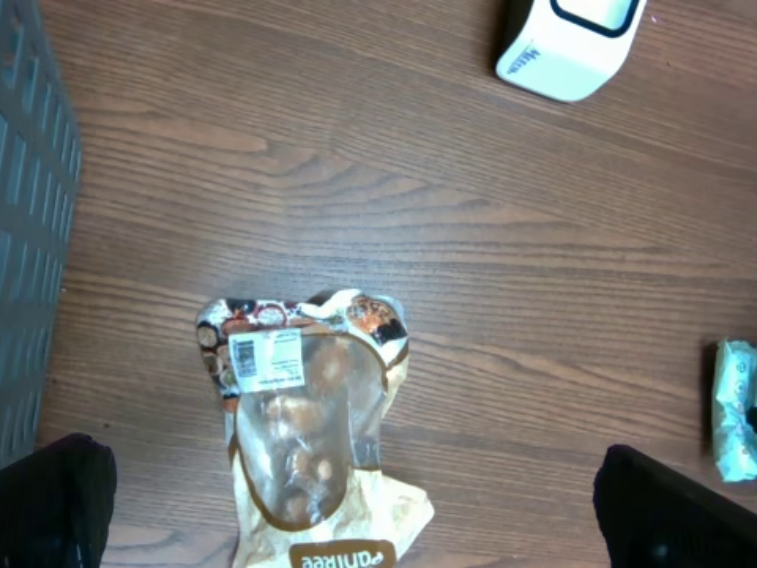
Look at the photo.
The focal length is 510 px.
The white barcode label @ x=265, y=352: how far in front of the fingers, along the direction the hand points?
The approach depth from the fingertips to the white barcode label @ x=265, y=352 is about 0.216 m.
How should I move, left or right, to get my gripper in line with the white barcode label @ x=265, y=352?
With respect to the fingers, the white barcode label @ x=265, y=352 is located on the left.
